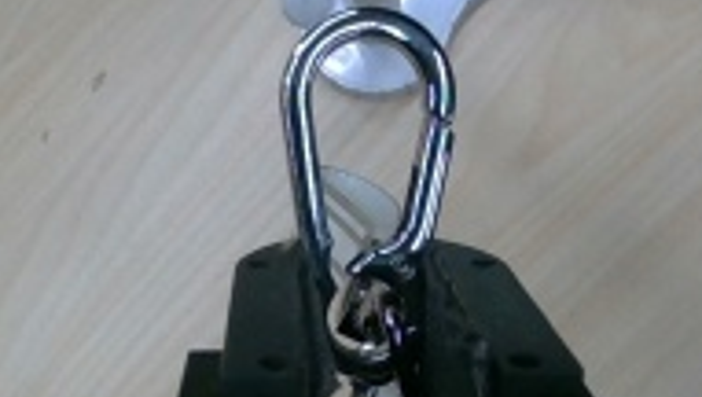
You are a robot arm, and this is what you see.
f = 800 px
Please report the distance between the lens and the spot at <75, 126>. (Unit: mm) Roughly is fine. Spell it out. Three hundred thirty-five millimetres.
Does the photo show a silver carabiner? Yes.
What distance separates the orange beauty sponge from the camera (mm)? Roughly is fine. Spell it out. Orange beauty sponge not visible.
